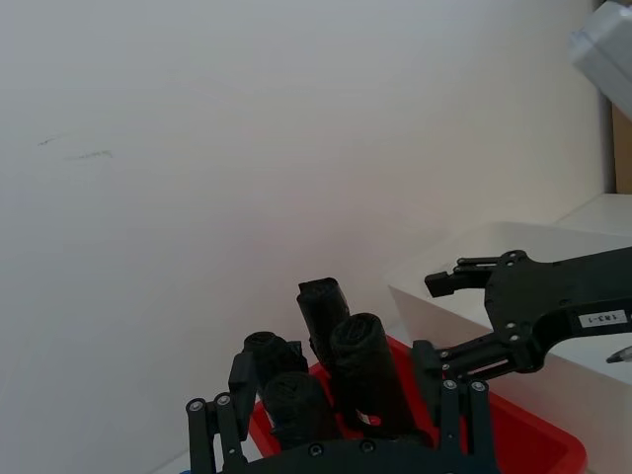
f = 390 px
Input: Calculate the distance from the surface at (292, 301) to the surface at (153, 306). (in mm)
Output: 167
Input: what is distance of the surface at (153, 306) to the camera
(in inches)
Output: 16.7
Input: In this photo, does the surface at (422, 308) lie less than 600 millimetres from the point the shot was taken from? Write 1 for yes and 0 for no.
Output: 1
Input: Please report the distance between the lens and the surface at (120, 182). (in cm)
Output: 39.5
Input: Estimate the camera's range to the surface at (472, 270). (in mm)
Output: 289
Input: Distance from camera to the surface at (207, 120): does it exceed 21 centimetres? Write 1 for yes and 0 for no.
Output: 1
